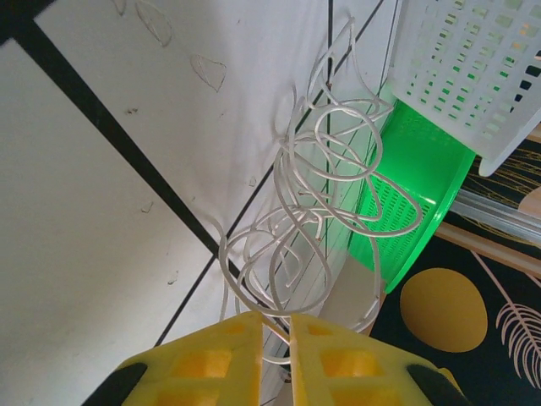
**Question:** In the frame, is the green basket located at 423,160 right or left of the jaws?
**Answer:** right

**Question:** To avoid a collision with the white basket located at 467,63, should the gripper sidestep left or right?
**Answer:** left

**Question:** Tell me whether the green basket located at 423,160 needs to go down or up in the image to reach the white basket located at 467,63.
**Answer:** up

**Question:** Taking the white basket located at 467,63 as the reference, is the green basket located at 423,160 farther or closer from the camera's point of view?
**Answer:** farther

